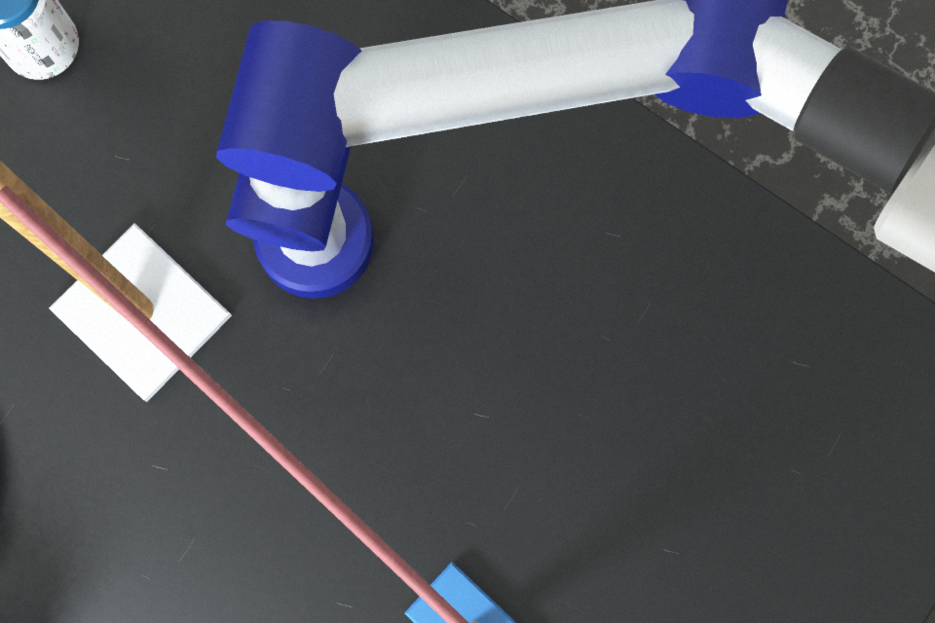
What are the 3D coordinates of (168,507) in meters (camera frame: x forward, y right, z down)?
(1.214, -0.237, 0.156)

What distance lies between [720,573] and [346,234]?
0.398 metres

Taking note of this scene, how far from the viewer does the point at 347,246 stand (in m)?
1.218

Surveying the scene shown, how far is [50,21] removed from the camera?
1206 mm

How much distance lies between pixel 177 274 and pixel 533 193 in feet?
0.974

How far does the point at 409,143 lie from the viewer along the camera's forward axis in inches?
49.99

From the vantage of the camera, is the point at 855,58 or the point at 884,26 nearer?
the point at 855,58

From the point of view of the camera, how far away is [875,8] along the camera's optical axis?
199.7 cm

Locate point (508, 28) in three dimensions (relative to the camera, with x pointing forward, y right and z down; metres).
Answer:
(0.906, 0.024, -0.167)

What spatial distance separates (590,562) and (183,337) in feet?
1.212

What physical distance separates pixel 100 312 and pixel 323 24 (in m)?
0.305

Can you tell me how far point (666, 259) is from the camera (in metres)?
1.249

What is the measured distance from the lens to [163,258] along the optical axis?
1238 millimetres

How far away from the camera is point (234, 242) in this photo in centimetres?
125.5

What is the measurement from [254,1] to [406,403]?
1.204 feet

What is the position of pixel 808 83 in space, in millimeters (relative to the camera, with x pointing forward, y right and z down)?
(899, 200, -134)

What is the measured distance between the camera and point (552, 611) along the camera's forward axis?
3.924ft

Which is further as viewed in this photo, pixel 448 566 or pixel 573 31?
pixel 448 566

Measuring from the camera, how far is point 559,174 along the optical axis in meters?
1.264

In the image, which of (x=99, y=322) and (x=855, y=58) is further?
(x=99, y=322)

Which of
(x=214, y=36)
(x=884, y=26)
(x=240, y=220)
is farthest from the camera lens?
(x=884, y=26)

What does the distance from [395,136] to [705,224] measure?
42.2 cm

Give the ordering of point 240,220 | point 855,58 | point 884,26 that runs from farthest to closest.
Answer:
1. point 884,26
2. point 240,220
3. point 855,58
